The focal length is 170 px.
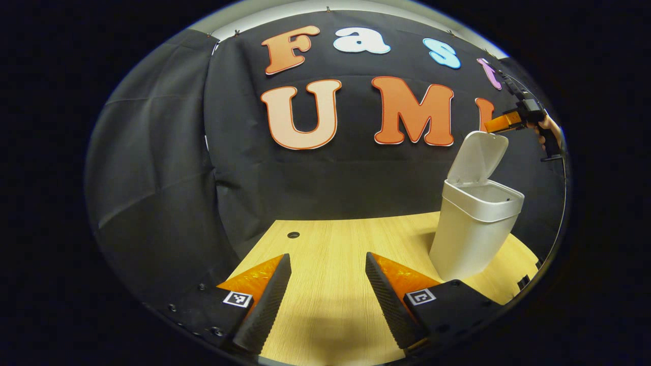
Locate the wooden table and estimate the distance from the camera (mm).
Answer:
(335, 304), 326 mm

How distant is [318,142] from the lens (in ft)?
1.953

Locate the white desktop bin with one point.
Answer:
[475, 229]

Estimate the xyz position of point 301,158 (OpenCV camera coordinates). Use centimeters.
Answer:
(-9.7, -12.8, 64.2)

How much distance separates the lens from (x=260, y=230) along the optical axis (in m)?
0.699

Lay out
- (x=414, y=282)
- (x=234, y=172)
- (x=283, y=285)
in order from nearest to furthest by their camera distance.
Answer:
(x=414, y=282), (x=283, y=285), (x=234, y=172)

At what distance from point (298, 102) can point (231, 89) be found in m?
0.286

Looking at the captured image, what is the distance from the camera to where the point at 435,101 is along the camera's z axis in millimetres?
460

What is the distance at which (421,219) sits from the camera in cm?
68.9

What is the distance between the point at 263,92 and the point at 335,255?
30.36 inches

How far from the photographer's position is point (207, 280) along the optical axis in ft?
1.304

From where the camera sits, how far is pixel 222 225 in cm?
53.3

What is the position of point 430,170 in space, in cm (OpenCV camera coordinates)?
(45.0, -7.7, 59.5)

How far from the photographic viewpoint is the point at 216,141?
483 mm

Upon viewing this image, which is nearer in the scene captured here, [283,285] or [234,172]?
[283,285]

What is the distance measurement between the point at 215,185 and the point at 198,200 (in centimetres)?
9.8

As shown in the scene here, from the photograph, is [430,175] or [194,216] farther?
[430,175]

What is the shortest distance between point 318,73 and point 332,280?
813 millimetres

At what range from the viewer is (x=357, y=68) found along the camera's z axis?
0.450m
